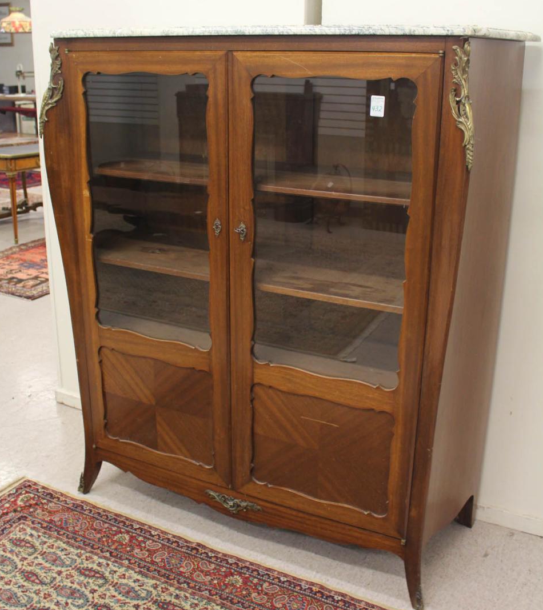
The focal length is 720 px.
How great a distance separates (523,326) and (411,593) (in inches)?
29.6

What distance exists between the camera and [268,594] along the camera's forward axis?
181 centimetres

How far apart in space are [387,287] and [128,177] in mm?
760

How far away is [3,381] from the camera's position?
2.98 meters

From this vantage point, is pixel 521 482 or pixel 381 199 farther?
pixel 521 482

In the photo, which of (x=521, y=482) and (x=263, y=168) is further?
(x=521, y=482)

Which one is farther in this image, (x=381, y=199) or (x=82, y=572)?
(x=82, y=572)

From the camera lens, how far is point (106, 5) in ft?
7.39

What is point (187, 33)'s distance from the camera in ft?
5.31

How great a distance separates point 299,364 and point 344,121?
591mm

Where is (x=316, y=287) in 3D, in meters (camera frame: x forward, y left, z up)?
(1.74, -0.11, 0.04)

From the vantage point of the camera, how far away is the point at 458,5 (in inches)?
69.8

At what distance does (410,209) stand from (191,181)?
0.57 metres

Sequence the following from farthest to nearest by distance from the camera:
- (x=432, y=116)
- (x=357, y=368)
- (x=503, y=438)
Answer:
1. (x=503, y=438)
2. (x=357, y=368)
3. (x=432, y=116)

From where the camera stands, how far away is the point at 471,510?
2.08 metres

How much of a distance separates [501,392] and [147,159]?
45.8 inches

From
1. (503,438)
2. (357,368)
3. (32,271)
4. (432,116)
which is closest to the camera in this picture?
(432,116)

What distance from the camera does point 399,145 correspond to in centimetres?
152

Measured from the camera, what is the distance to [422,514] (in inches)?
68.3

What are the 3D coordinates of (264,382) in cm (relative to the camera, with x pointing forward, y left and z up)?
(183, 2, -20)

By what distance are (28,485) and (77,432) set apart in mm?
362

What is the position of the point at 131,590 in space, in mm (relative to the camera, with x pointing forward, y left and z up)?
(1819, 355, -722)

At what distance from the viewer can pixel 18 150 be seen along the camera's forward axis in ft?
16.9
